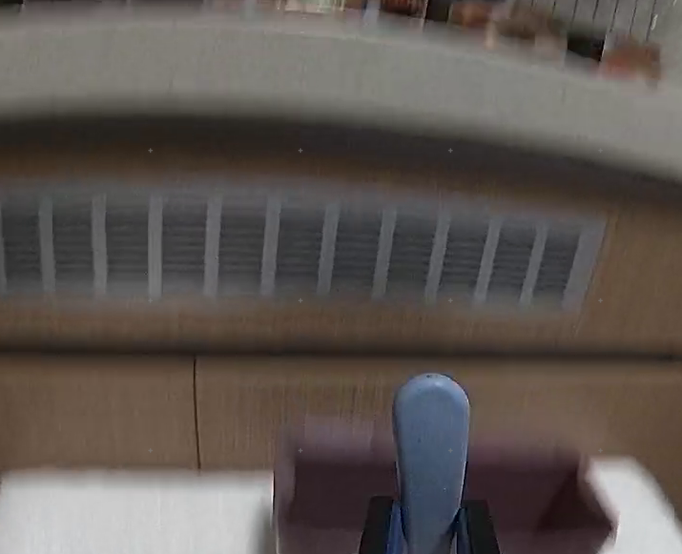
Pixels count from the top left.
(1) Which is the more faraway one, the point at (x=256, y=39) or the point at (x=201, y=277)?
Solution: point at (x=201, y=277)
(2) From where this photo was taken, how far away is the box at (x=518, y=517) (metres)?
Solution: 0.350
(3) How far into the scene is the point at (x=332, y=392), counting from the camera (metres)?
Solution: 0.430
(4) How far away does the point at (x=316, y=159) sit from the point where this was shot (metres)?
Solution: 0.362
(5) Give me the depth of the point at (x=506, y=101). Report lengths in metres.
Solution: 0.337
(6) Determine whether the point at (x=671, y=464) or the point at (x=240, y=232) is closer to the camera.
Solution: point at (x=240, y=232)
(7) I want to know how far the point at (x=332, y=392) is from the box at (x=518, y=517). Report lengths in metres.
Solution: 0.163
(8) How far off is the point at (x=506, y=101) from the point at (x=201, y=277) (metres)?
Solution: 0.222
